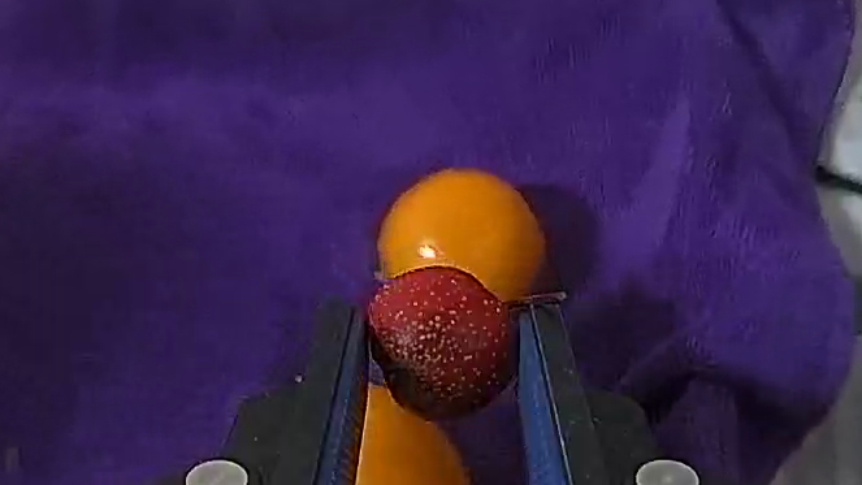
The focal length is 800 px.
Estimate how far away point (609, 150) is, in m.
0.188
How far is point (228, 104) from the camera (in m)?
0.230
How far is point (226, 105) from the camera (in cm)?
23.0
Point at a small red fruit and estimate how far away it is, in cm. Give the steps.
Location: (442, 340)
Opposite edges: (431, 267), (460, 416)
Size in pixels = sqrt((460 - 431)^2 + (416 - 267)^2) = 152 px
True size ≈ 2.3 cm
Distance = focal length * true size / size in pixels = 800 * 2.3 / 152 = 12.1 cm
